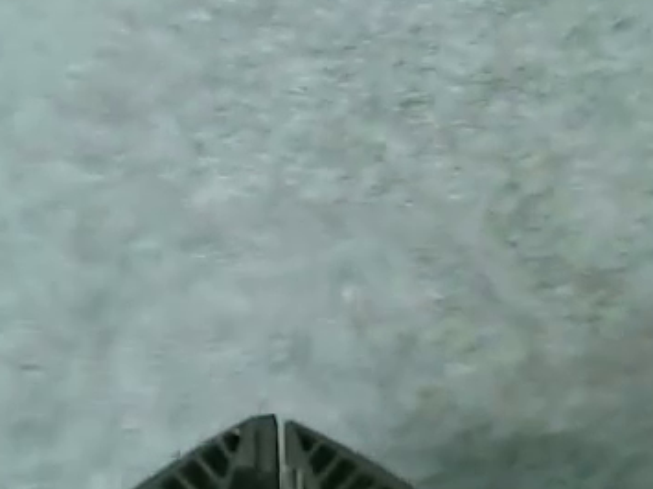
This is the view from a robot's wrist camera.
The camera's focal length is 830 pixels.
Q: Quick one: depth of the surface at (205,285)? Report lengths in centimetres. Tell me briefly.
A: Depth: 25.0 centimetres.
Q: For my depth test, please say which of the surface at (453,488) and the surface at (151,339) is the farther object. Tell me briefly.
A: It's the surface at (151,339).
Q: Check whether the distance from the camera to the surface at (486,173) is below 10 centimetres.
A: No
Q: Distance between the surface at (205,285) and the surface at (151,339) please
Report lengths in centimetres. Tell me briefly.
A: My estimate is 2.3 centimetres.
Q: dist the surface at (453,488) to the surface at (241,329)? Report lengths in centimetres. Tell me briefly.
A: Around 7.5 centimetres, point to point.
